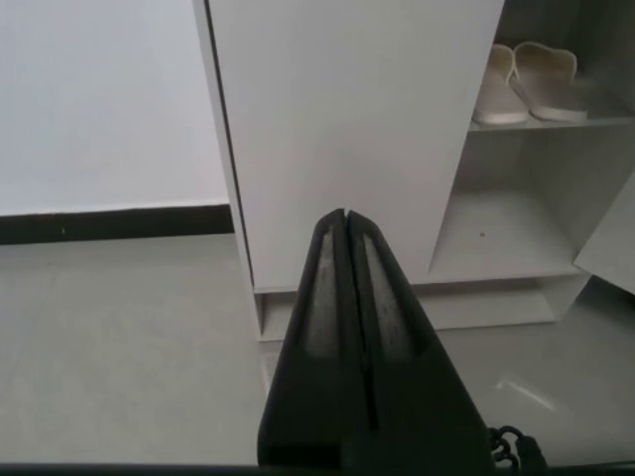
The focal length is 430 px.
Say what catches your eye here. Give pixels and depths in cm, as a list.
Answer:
- shelf (605, 122): 53.9 cm

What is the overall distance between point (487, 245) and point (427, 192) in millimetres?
228

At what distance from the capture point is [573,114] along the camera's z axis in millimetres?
521

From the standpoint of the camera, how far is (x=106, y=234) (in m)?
0.851

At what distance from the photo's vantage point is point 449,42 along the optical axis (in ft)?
1.274

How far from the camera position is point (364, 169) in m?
0.475

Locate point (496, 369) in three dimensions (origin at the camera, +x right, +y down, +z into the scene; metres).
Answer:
(0.286, 0.211, 0.698)

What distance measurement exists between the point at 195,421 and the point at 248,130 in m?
0.442

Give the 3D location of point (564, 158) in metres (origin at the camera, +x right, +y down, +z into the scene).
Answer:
(0.383, -0.124, 0.684)

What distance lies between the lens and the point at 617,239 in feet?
1.904

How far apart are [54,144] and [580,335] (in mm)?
943

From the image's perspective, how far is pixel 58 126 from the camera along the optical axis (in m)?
0.699

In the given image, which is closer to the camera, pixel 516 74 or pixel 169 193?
pixel 516 74

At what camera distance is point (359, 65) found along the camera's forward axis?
39.2 centimetres

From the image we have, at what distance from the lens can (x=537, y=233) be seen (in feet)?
2.287

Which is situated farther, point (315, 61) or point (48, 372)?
point (48, 372)

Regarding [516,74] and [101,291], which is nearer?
[516,74]

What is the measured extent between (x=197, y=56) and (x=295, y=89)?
31.6 centimetres
